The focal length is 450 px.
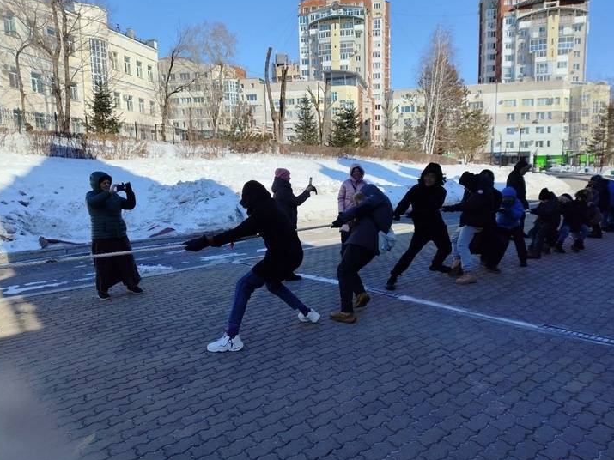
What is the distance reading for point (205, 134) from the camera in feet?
154

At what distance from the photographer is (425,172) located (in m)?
6.34

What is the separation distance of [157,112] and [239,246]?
46.7m

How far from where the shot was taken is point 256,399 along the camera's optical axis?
3.42 m

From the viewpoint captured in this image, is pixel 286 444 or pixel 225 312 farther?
pixel 225 312

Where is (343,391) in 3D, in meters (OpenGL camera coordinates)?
(0.28, -1.25, -3.48)

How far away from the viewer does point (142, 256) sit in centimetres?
957

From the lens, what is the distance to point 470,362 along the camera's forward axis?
3.95 meters

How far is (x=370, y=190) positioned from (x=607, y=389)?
113 inches

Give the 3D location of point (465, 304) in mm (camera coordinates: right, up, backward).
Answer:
(1982, -931, -5642)

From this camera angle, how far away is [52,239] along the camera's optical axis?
34.8 feet

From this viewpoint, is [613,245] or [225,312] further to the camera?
[613,245]

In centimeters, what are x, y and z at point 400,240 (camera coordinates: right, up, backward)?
(221, -25, -1061)

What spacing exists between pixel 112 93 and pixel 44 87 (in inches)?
264

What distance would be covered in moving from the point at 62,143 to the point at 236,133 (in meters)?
17.2

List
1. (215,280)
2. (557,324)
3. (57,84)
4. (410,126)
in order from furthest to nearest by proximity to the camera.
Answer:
1. (410,126)
2. (57,84)
3. (215,280)
4. (557,324)

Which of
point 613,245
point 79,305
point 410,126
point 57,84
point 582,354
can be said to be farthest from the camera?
point 410,126

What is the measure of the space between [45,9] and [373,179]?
2309 centimetres

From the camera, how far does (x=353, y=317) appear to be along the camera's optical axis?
500 cm

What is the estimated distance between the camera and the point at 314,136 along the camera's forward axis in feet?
162

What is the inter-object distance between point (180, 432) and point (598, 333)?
414cm

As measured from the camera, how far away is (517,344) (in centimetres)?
434
